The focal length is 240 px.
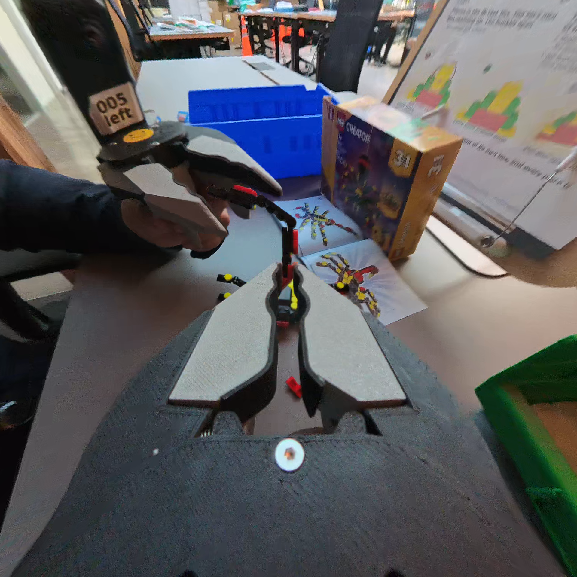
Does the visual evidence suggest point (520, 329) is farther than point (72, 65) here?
Yes

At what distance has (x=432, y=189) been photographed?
24.9 centimetres

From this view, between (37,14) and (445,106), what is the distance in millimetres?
369

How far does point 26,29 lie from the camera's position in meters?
3.224

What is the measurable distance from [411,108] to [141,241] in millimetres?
401

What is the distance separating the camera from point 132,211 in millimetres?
233

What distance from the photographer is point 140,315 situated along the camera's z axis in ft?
0.888

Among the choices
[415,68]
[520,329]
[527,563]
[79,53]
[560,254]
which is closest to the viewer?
[527,563]

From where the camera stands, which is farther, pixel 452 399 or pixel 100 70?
pixel 100 70

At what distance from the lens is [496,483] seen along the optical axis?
4.9cm

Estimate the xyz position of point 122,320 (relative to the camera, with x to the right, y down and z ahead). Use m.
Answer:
(-0.183, 0.035, 0.266)

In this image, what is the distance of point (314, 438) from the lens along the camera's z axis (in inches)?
2.06

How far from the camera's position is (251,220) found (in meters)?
0.386

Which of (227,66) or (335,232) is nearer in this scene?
(335,232)

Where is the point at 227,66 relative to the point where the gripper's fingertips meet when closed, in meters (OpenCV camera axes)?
(-0.338, -1.207, 1.180)

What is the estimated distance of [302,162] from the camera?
0.449 m

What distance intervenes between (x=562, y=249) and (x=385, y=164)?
173 mm

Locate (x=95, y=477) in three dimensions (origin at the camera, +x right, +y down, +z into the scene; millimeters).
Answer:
(-39, 39, 49)

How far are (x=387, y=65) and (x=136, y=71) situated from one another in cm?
426.8

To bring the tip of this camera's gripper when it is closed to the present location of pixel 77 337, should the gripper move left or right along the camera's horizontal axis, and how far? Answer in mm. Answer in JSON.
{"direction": "left", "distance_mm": 220}

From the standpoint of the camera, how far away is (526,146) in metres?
0.231

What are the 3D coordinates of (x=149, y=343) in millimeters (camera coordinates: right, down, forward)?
(-143, 56, 249)

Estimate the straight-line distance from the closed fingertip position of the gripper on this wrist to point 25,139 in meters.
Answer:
1.212

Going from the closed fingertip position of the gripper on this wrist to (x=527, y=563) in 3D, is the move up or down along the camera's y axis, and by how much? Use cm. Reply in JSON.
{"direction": "down", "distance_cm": 5.8}

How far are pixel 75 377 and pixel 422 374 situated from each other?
0.290 meters

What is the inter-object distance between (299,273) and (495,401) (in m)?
0.175

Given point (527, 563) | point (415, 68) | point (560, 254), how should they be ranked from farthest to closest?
point (415, 68), point (560, 254), point (527, 563)
